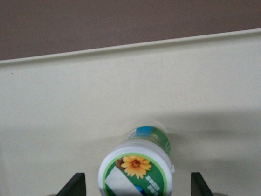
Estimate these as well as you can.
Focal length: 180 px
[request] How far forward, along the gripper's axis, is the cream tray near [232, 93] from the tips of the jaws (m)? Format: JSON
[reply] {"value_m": 0.049}
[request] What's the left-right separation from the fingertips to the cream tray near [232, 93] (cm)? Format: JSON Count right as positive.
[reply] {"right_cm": 9.9}
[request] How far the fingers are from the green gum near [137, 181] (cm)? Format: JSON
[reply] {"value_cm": 2.7}
